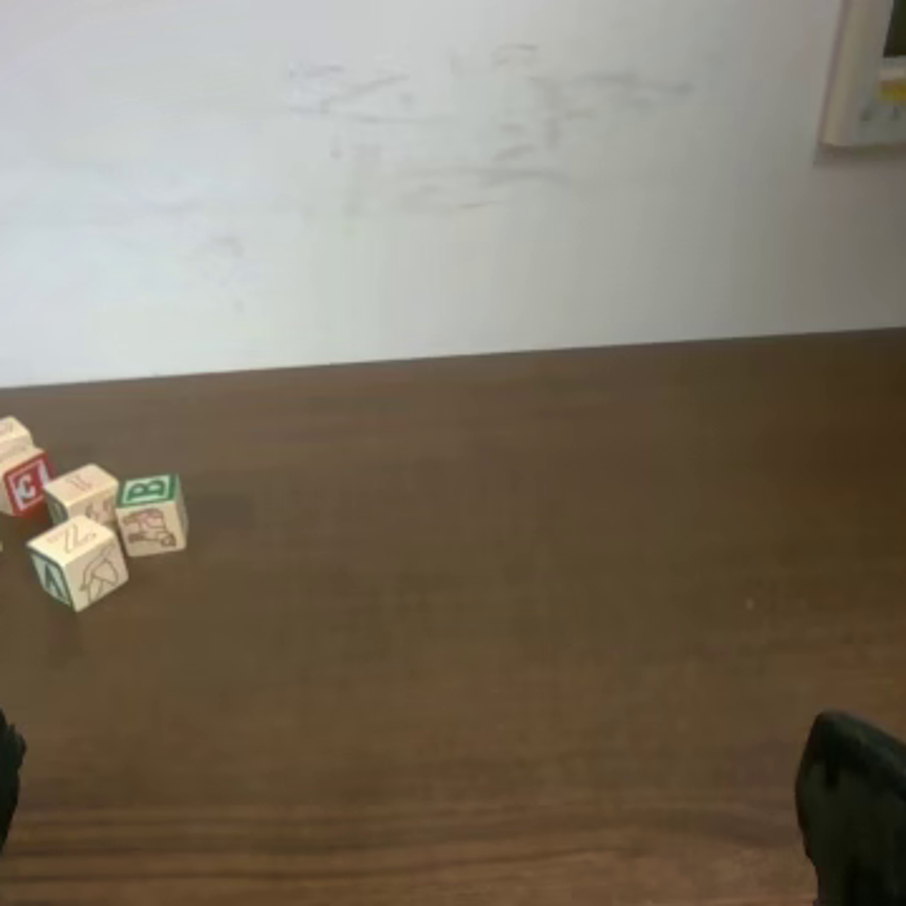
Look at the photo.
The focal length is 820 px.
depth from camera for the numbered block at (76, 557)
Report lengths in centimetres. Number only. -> 38.0
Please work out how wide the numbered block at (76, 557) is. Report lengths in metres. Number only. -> 0.042
